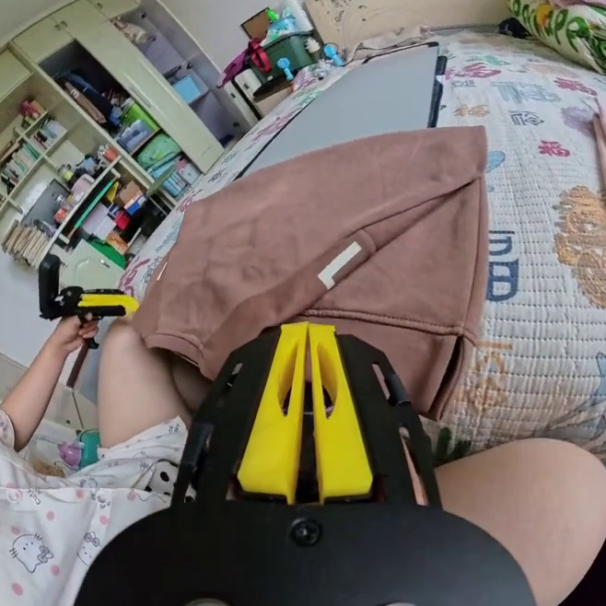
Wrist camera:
Question: Say the depth of point (x=298, y=183). Give it in millimetres. Format: JSON
Answer: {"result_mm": 458}

Question: Please tell me the depth of point (x=365, y=383) as seen from the camera. Give it in millimetres. Format: JSON
Answer: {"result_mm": 84}

Question: Can you measure point (x=275, y=110) to point (x=516, y=384)? Give it in millimetres. Format: JSON
Answer: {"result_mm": 1834}

